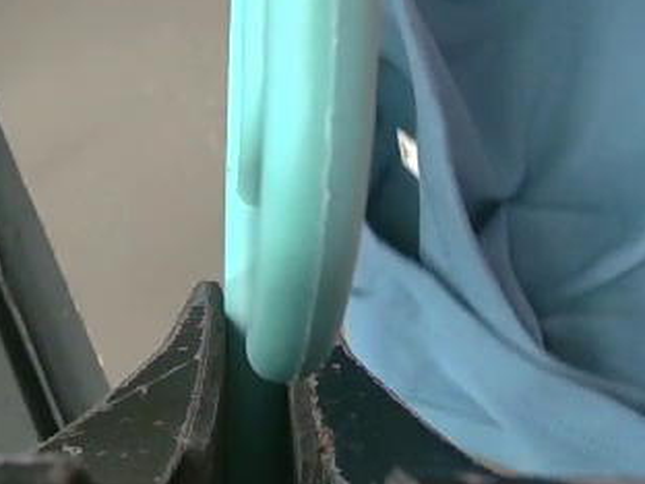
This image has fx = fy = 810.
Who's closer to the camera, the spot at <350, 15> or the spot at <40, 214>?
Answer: the spot at <350, 15>
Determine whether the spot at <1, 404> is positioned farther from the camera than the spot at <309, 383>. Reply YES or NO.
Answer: YES
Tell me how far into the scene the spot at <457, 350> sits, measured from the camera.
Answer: 279 mm
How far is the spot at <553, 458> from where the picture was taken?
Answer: 269 mm
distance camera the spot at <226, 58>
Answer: 353 mm
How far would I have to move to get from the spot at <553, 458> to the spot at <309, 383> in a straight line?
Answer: 195 mm
